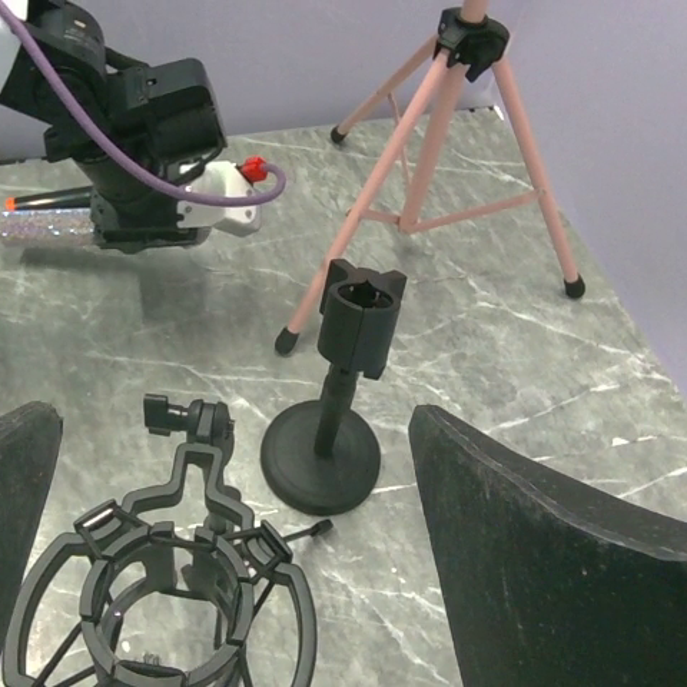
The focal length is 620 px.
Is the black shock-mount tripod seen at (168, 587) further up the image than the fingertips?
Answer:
No
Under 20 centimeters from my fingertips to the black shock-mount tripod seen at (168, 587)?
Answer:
Yes
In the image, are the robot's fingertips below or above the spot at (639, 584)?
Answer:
Above
